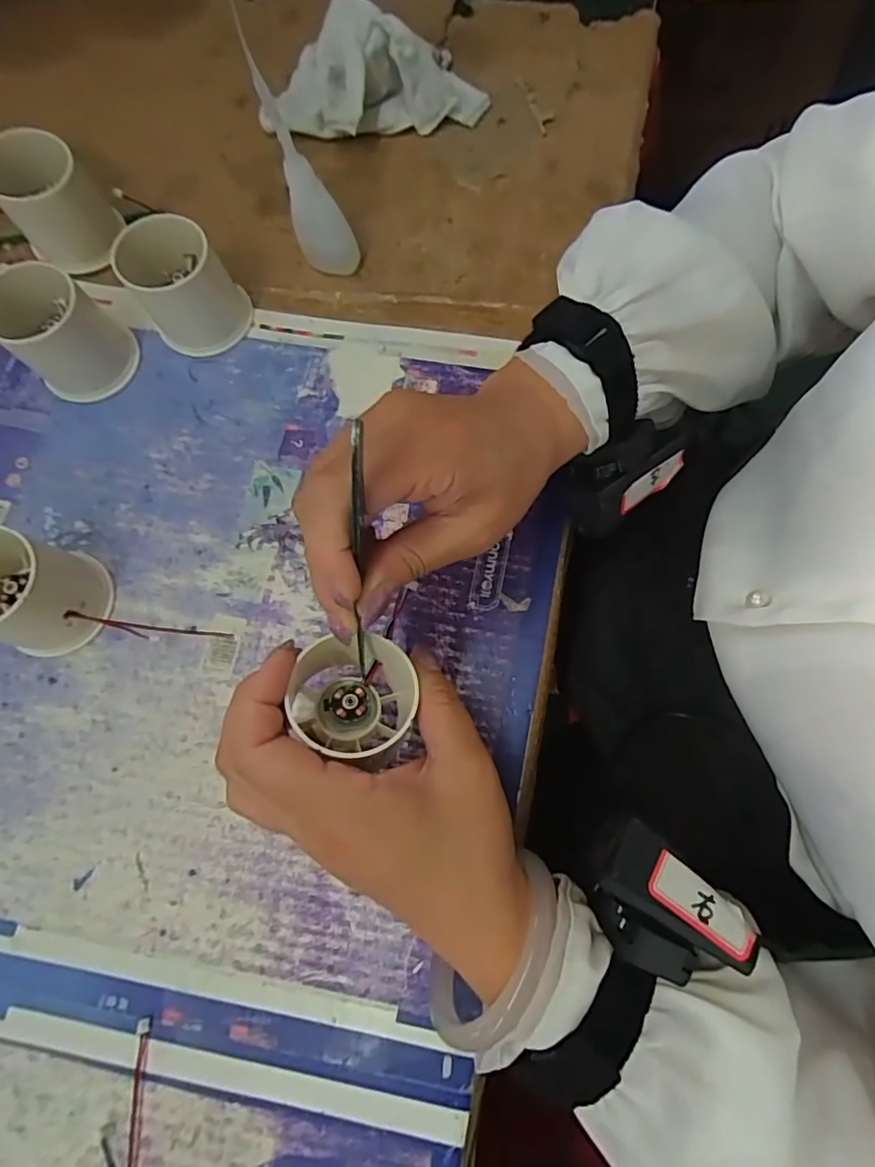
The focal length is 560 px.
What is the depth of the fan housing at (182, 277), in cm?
32.6
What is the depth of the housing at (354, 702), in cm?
23.6
